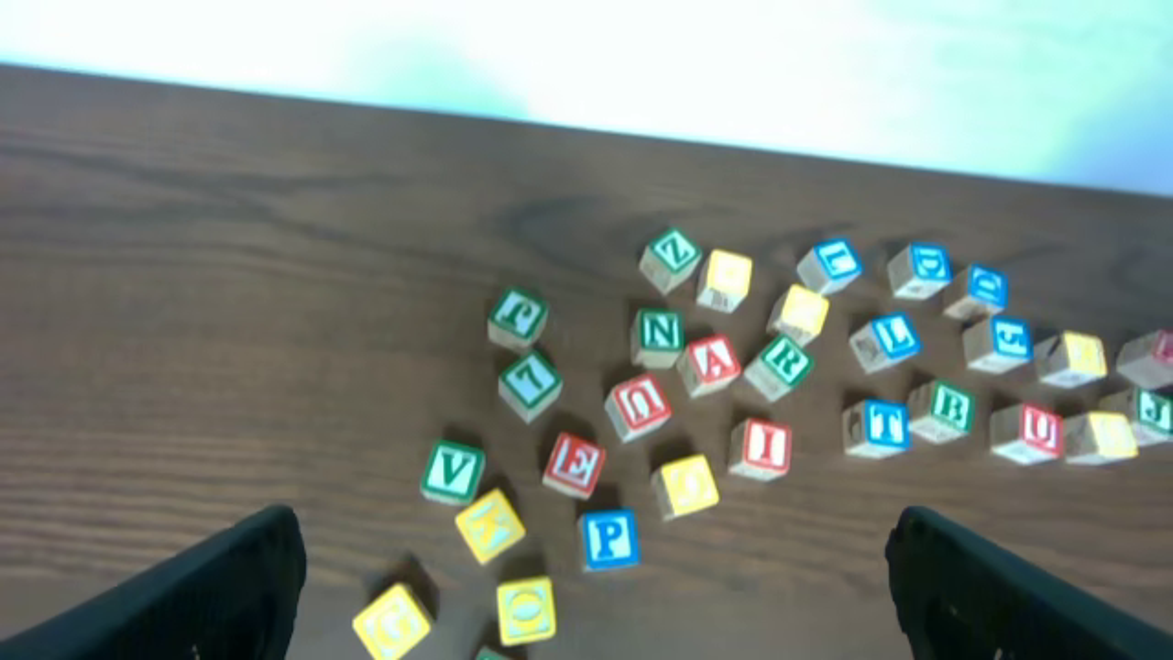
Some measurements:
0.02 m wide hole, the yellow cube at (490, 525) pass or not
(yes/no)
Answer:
no
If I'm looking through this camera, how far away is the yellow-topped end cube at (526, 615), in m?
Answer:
0.322 m
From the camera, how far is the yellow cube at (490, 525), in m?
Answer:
0.336 m
